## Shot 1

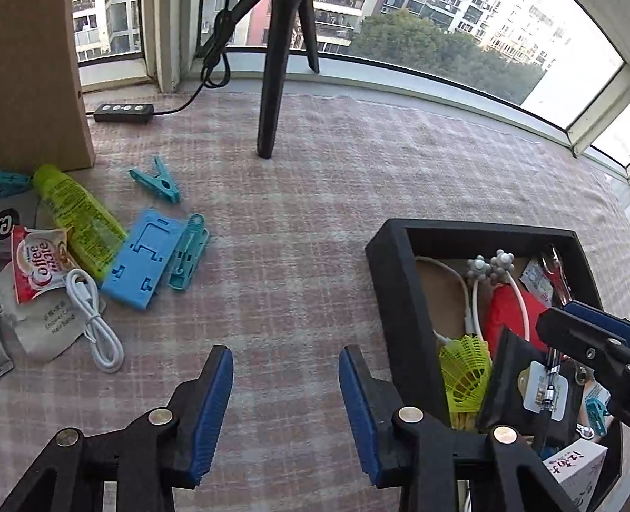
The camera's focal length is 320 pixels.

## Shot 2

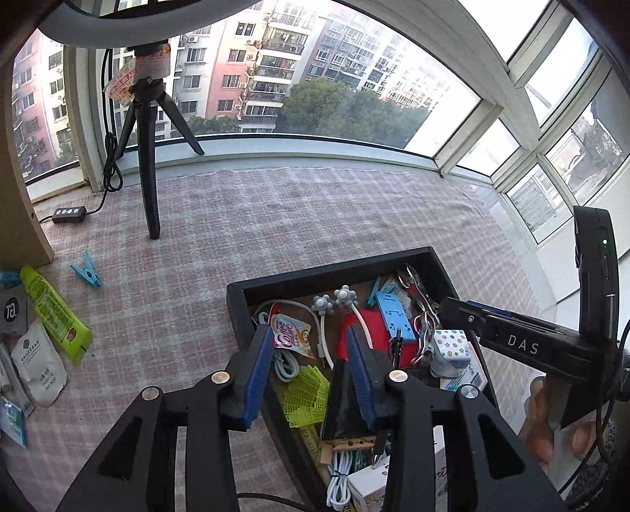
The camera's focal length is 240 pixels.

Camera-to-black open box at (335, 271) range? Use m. 0.272 meters
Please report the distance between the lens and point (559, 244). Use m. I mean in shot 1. 0.332 meters
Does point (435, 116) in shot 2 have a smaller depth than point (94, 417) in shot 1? no
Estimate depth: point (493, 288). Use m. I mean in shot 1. 0.281 meters
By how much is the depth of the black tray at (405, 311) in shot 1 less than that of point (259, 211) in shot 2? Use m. 0.113 meters
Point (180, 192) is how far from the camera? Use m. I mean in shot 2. 0.302 meters
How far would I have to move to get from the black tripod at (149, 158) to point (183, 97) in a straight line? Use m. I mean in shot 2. 0.159 meters
